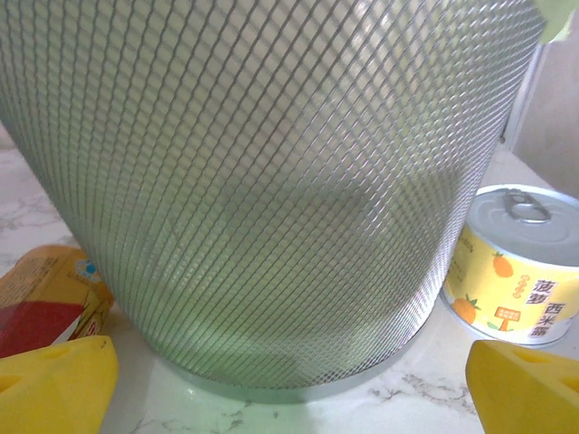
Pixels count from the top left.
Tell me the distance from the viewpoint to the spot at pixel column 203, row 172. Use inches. About 3.6 in.
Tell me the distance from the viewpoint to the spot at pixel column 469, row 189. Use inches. About 5.1 in.
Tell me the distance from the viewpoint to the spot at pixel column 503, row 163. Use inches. About 14.3 in.
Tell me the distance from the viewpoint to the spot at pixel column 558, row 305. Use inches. About 7.0 in.
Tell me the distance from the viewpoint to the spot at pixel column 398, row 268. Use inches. About 5.1 in.
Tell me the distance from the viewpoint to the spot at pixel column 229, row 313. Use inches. About 5.1 in.
